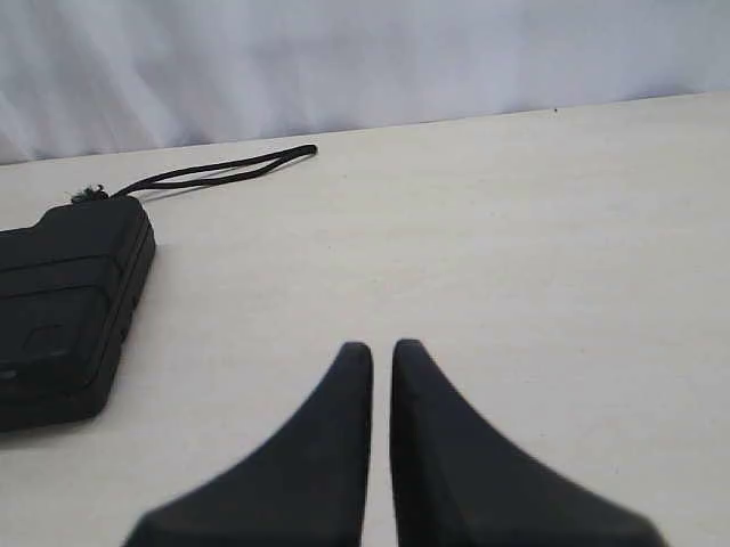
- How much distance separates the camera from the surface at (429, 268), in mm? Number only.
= 454
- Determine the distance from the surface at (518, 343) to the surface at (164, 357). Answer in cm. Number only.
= 25
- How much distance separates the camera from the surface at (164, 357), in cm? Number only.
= 41
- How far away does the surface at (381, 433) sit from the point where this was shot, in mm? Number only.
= 333
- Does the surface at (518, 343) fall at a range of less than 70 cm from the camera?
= yes
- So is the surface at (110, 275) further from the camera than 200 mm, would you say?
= yes
